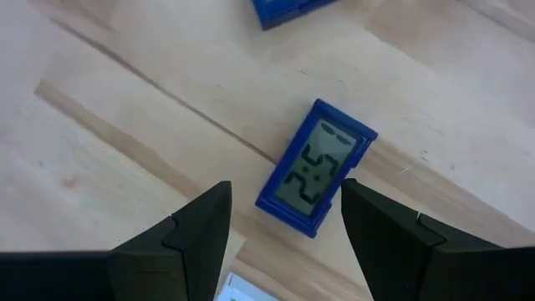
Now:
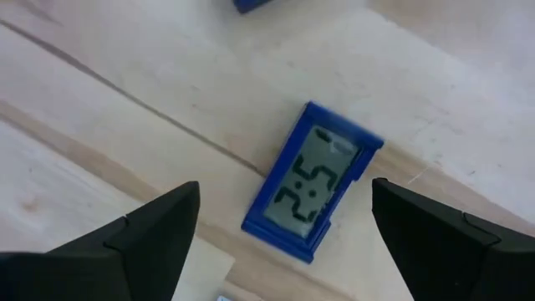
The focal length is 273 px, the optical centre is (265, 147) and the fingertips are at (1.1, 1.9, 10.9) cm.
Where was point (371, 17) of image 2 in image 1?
[369, 37]
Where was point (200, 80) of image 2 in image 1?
[225, 81]
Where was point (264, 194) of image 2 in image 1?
[275, 178]
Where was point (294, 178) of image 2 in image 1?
[302, 163]
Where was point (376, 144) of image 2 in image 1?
[371, 137]
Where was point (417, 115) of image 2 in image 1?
[405, 117]
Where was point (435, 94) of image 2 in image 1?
[420, 100]
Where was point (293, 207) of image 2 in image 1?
[300, 189]
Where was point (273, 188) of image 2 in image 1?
[283, 172]
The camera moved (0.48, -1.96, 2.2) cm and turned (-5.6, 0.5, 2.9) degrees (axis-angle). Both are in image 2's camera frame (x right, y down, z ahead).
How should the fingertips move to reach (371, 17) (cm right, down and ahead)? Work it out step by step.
Match in image 1: (369, 37)
Lens distortion: small
Corrected for the turn = (369, 37) rotated by (5.6, -0.5, -2.9) degrees = (364, 0)
Shift in y = 0 - 17 = -17 px
Pixels from centre = 0 - 147 = -147 px
Depth = (focal length * move down - pixels from centre * move ahead) / shift = (273 * (-1.96) - (-147) * 2.2) / (-17) = (-535.08 - (-323.4)) / (-17) = -211.68 / (-17) = 12.5 cm
Right of the camera ≈ 4.9 cm
Down from the camera ≈ -6.1 cm
From the fingertips = (right, down, depth) - fingertips = (4.9, -6.1, 12.5) - (1.1, 1.9, 10.9) = (3.8, -8.0, 1.6) cm
Is that point where the fingertips would close? no
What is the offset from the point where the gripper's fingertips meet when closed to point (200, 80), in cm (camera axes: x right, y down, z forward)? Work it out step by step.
Match in image 1: (225, 81)
Lens distortion: small
Corrected for the turn = (225, 81) rotated by (5.6, -0.5, -2.9) degrees = (217, 54)
Shift in y = 54 - 80 = -26 px
Pixels from centre = 54 - 147 = -93 px
Depth = (focal length * move down - pixels from centre * move ahead) / shift = (273 * (-1.96) - (-93) * 2.2) / (-26) = (-535.08 - (-204.6)) / (-26) = -330.48 / (-26) = 12.7 cm
Right of the camera = (x - centre x) * depth / focal length = (200 - 265) * 12.7 / 273 = -3.0 cm
Down from the camera = (y - centre y) * depth / focal length = (80 - 147) * 12.7 / 273 = -3.1 cm
From the fingertips = (right, down, depth) - fingertips = (-3.0, -3.1, 12.7) - (1.1, 1.9, 10.9) = (-4.1, -5.0, 1.8) cm
Is that point where the fingertips would close? no
